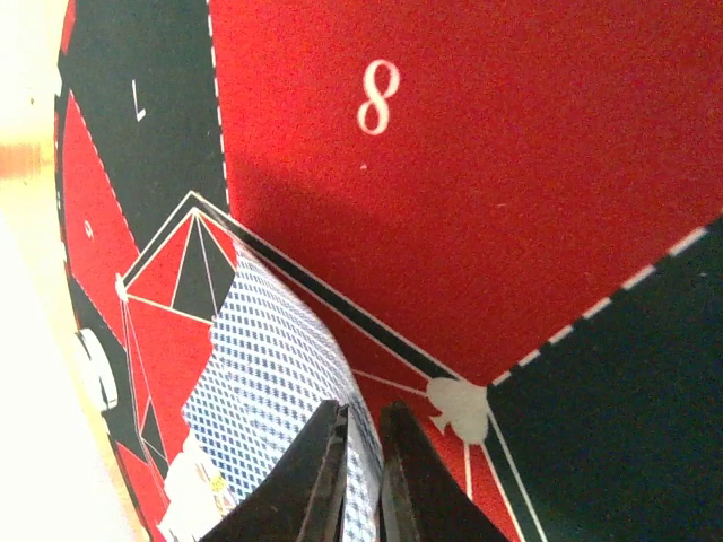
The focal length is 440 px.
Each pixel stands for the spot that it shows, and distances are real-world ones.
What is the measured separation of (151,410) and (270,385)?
0.151m

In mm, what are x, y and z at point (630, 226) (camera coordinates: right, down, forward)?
(38, -6, 61)

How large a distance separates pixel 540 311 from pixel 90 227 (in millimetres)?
248

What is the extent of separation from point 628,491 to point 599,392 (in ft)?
0.057

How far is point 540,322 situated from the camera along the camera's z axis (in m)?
0.074

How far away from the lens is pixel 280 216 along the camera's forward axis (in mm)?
117

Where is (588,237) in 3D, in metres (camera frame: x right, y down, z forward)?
(0.034, -0.005, 0.065)

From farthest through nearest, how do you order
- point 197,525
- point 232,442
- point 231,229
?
point 197,525
point 232,442
point 231,229

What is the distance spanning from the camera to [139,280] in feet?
0.685

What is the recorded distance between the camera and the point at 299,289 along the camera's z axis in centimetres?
11.9

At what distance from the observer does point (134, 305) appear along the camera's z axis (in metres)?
0.224

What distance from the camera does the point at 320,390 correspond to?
11.9 cm

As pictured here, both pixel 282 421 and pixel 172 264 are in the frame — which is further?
pixel 172 264

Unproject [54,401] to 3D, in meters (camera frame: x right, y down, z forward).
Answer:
(-0.340, 0.147, 0.485)

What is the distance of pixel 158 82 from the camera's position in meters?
0.146

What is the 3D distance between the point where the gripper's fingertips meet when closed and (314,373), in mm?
28

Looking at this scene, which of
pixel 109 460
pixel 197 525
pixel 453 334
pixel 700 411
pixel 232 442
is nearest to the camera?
pixel 700 411

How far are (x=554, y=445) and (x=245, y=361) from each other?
0.332 feet

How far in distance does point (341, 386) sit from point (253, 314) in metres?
0.043

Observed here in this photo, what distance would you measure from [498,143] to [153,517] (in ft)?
1.216

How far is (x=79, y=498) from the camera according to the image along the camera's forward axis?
1.511 feet

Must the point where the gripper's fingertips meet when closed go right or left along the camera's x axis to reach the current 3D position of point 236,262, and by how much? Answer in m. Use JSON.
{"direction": "left", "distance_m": 0.041}

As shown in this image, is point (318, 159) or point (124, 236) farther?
point (124, 236)

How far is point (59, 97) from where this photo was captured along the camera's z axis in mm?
223

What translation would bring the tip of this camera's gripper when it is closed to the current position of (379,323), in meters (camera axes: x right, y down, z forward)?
(0.003, -0.020, 0.006)

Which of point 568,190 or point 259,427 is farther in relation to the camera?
point 259,427

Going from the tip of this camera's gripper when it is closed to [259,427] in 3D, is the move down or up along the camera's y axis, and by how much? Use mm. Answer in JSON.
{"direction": "down", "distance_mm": 22}
